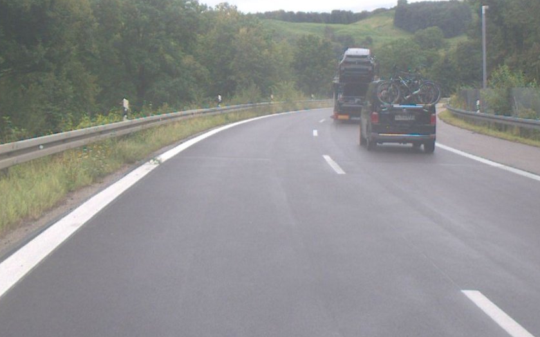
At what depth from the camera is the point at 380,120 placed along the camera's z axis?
27.4m

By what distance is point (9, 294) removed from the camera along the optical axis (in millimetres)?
7937

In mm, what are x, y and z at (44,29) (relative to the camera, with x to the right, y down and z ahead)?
(-6419, -3763, 29243)

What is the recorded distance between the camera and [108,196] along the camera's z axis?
15187 millimetres

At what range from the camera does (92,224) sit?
1191 cm

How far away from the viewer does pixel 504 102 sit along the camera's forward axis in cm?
4630

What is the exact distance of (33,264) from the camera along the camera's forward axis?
30.3 feet

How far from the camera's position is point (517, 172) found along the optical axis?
879 inches

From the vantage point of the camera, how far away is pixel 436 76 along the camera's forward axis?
2700 cm

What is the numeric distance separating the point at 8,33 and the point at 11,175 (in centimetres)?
1625

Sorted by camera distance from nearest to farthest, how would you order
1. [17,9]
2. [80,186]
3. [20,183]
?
[20,183]
[80,186]
[17,9]

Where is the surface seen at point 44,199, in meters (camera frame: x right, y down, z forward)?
(-2.83, 0.36, 13.09)

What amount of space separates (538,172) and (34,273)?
15845mm

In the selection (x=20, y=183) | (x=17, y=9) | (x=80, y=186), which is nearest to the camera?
(x=20, y=183)

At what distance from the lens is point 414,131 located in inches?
1084

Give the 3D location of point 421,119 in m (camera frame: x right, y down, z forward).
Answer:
(3.96, -1.22, 27.28)

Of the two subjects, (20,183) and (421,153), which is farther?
(421,153)

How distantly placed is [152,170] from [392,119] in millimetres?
9380

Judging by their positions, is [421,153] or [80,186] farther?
[421,153]

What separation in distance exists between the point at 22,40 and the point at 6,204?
62.2 feet

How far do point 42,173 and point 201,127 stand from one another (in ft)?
79.2

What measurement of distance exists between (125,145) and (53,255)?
1192 cm
